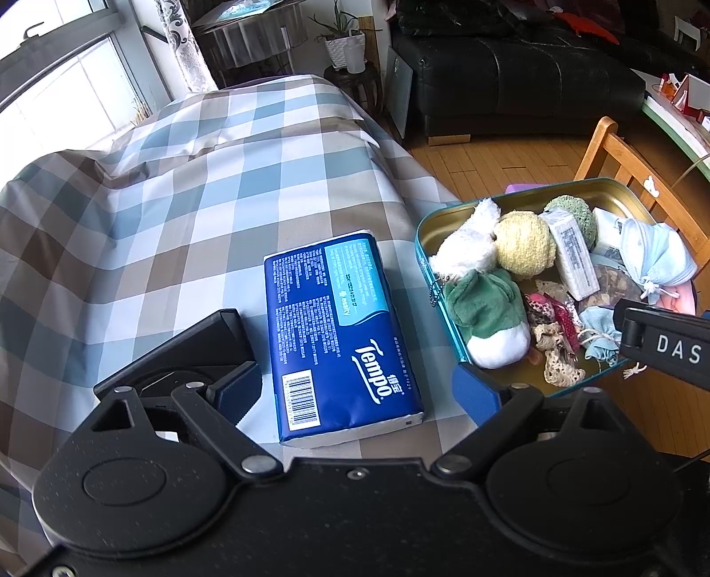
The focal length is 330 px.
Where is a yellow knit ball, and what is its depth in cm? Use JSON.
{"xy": [524, 242], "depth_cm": 23.0}
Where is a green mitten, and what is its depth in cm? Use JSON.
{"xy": [484, 302], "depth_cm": 21.3}
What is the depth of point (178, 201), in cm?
43.9
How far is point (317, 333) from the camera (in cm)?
22.6
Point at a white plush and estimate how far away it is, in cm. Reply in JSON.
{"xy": [466, 249], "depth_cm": 24.5}
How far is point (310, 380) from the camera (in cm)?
20.9
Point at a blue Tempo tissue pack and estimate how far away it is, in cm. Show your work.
Pixel: (342, 337)
Edges: (271, 359), (399, 325)
Size in pixels = √((399 − 271)² + (359 − 325)²) = 132 px
Real size ≈ 9.2 cm
Depth = focal length × real size / size in pixels = 330 × 9.2 / 132 = 23.0 cm
